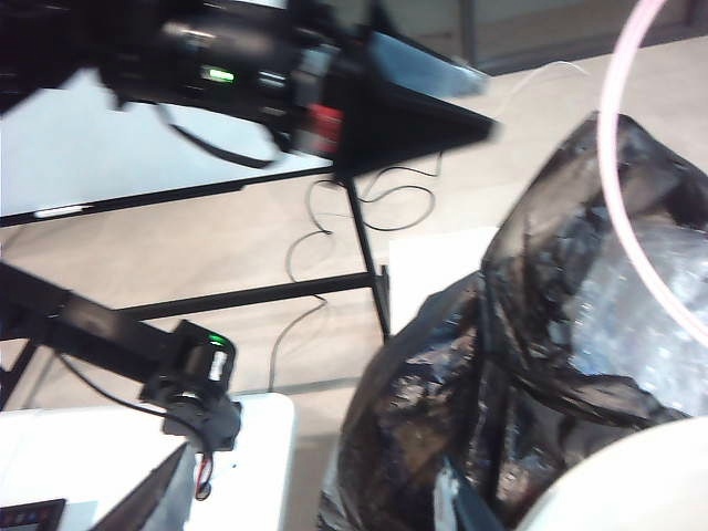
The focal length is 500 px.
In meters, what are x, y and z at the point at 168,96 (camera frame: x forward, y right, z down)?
(0.245, -0.093, -0.081)

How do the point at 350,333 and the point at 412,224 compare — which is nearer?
the point at 350,333

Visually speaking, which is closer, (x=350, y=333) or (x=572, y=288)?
(x=572, y=288)

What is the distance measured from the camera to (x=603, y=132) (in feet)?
0.82

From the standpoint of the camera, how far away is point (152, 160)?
101.0 cm

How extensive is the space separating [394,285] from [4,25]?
49.4 centimetres

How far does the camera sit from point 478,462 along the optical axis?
0.31 meters

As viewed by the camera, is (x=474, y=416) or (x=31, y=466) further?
(x=31, y=466)

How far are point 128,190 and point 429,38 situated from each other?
6.261 ft

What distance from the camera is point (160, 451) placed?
0.55m

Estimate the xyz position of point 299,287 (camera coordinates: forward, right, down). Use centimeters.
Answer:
(136.1, -16.6, 6.3)

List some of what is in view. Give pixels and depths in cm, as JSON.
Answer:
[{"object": "bag", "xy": [520, 365], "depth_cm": 30.4}]

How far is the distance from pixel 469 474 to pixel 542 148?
1941mm

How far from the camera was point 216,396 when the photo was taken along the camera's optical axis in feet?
1.54

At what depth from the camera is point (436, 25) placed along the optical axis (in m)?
2.46

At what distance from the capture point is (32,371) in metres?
1.68

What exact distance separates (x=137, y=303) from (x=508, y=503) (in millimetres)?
1790

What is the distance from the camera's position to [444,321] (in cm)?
36.0
